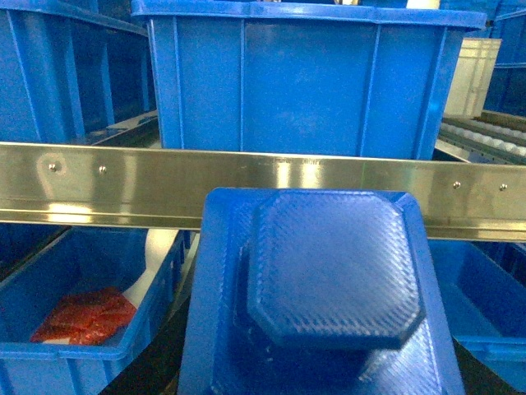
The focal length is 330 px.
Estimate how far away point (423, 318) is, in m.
0.06
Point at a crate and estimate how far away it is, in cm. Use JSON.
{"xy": [79, 258], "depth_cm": 101.3}
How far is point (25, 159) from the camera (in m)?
0.34
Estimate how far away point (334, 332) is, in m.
0.06
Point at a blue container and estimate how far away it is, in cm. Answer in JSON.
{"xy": [260, 77], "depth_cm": 34.1}
